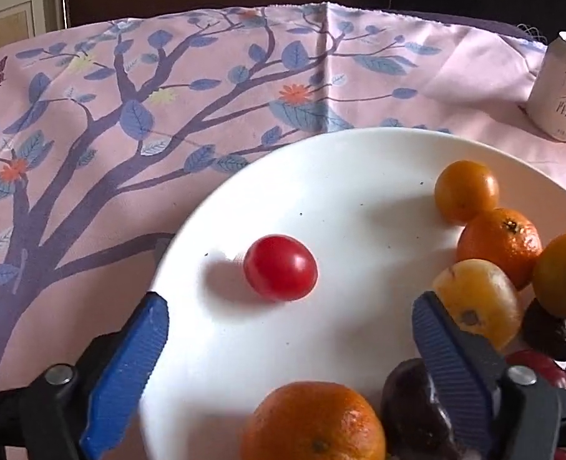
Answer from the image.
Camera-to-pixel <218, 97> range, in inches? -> About 11.4 in
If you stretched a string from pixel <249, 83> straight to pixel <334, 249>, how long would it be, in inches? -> About 7.0 in
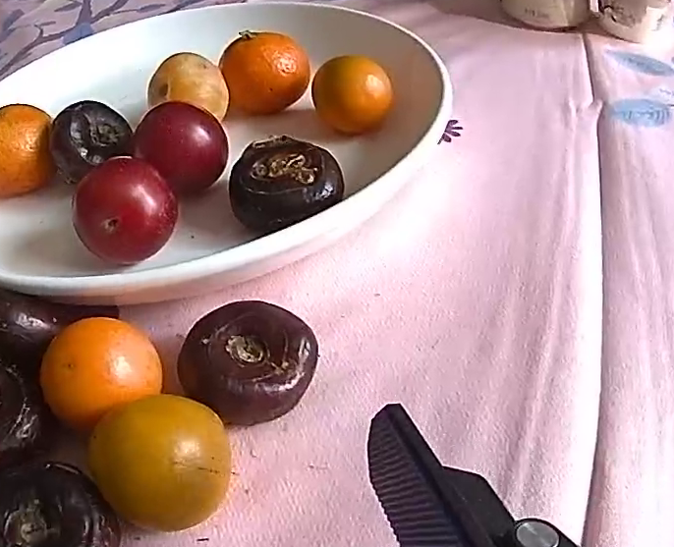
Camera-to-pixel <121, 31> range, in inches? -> About 13.7 in
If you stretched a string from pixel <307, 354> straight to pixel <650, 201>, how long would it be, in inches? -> About 6.4 in
